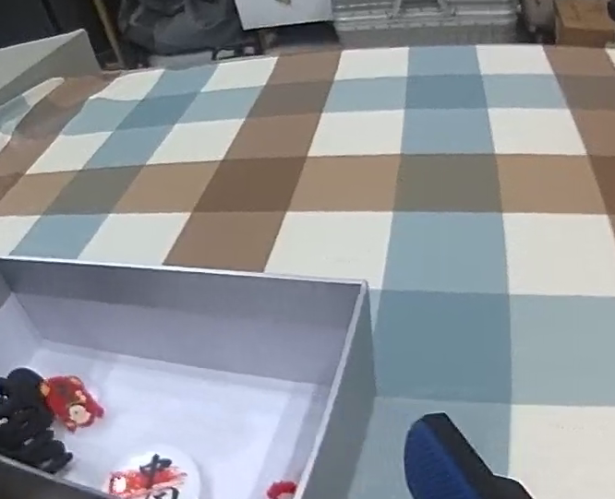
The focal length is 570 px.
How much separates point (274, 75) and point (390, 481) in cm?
40.0

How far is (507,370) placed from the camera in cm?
23.1

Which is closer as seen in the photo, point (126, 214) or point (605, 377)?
point (605, 377)

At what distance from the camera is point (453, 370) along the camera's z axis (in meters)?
0.236

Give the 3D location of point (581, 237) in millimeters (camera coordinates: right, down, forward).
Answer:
(150, -7, 284)

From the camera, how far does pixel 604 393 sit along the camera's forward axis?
0.694ft

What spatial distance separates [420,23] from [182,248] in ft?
3.925

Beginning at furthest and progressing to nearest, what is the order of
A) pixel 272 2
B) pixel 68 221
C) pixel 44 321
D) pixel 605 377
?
pixel 272 2
pixel 68 221
pixel 44 321
pixel 605 377

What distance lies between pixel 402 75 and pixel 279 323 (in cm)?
31.8

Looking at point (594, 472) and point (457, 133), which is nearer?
point (594, 472)

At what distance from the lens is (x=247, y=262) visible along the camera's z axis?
31.2 cm

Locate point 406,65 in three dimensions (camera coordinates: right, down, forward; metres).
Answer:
(0.092, -0.160, 0.480)

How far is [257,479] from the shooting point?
0.681 feet

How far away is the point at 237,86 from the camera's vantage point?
0.505 m

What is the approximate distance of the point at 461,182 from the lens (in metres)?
0.337

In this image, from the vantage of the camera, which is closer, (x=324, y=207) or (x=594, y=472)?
(x=594, y=472)

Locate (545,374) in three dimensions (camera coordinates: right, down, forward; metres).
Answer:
(0.104, 0.051, 0.226)

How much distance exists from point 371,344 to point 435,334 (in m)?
0.059

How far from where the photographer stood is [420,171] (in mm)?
354

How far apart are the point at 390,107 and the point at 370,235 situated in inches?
5.97

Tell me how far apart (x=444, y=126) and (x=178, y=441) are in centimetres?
27.9

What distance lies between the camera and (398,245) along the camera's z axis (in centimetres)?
30.3

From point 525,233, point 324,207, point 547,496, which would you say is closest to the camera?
point 547,496
